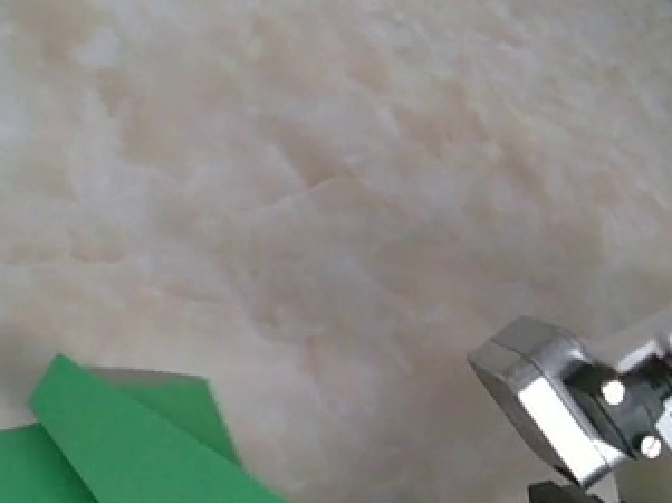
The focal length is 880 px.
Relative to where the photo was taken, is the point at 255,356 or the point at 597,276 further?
the point at 597,276

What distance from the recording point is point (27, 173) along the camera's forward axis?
29.8 cm

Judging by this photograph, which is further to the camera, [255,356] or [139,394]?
[255,356]

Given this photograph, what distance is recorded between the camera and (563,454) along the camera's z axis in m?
0.235

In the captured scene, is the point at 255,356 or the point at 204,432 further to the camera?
the point at 255,356

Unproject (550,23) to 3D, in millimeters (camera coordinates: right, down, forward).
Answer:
(143, -152, 616)

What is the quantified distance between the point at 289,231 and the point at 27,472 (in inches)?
6.11

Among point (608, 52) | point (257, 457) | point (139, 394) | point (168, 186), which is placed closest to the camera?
point (139, 394)

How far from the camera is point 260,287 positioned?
0.345 metres

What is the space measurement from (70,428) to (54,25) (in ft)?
0.537

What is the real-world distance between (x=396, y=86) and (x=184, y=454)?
27.1cm

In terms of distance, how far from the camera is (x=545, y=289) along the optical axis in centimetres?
47.5

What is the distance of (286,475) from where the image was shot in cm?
31.5

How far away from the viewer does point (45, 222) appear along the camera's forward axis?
0.966 feet

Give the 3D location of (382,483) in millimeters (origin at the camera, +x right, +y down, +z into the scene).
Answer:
(18, 91, 342)

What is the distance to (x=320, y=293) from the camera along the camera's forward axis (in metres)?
0.364

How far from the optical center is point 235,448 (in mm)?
305

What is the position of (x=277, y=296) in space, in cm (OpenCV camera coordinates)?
(-2.3, 1.8, 34.9)

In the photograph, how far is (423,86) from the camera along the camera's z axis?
48.0cm

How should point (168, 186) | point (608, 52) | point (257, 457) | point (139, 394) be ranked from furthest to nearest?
1. point (608, 52)
2. point (168, 186)
3. point (257, 457)
4. point (139, 394)

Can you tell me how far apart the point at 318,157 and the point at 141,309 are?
12.9 centimetres

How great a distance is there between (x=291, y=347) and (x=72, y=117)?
11.9cm
